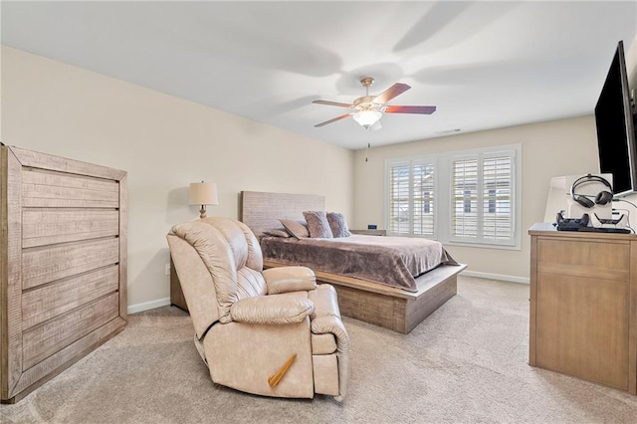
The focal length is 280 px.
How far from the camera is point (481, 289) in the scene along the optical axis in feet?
13.1

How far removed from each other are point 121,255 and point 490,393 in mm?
3093

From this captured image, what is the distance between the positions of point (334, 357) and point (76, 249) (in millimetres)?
2051

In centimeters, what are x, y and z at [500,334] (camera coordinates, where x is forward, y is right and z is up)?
(256, 167, -113)

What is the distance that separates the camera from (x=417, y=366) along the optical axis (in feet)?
6.70

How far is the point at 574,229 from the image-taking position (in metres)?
1.91

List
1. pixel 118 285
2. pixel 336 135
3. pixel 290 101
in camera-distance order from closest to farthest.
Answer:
pixel 118 285, pixel 290 101, pixel 336 135

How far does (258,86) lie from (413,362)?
2944 mm

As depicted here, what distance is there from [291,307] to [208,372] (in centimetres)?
93

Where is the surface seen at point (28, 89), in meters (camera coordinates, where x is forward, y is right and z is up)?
(2.36, -2.46, 1.04)

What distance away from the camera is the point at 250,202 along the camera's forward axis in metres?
3.98

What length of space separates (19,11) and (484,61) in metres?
3.49

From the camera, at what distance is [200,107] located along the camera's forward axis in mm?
3514

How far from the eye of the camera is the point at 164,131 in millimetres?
3217

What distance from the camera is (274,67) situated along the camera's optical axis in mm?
2551

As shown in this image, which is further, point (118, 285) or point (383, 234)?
point (383, 234)

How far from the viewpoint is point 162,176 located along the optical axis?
10.5 ft

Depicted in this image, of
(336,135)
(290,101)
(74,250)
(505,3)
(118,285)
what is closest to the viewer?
(505,3)

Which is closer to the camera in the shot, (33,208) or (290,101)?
(33,208)

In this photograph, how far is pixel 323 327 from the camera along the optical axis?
5.25 ft

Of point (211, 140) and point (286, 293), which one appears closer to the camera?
point (286, 293)

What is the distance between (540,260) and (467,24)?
1.75 m

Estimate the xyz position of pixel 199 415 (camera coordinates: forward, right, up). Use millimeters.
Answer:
(1526, -652, -1116)
